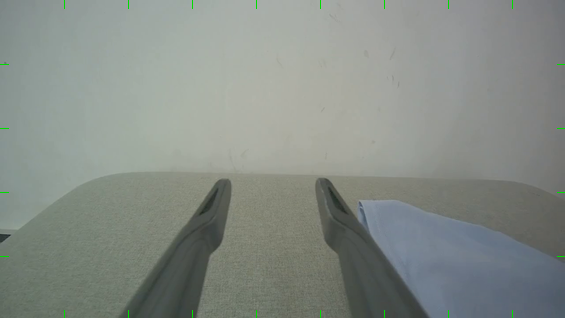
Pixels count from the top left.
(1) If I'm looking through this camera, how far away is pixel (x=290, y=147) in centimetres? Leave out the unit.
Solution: 60.9
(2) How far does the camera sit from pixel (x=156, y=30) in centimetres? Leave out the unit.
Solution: 47.8
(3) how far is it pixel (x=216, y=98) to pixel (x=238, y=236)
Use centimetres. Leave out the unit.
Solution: 37.5
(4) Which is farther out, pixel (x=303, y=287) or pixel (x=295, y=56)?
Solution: pixel (x=295, y=56)
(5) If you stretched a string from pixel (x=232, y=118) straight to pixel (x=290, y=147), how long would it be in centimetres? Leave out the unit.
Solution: 17.3
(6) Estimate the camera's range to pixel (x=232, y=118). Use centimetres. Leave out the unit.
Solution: 57.0
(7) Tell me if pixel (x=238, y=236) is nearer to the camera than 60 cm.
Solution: yes
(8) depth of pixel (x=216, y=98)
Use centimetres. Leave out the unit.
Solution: 54.7
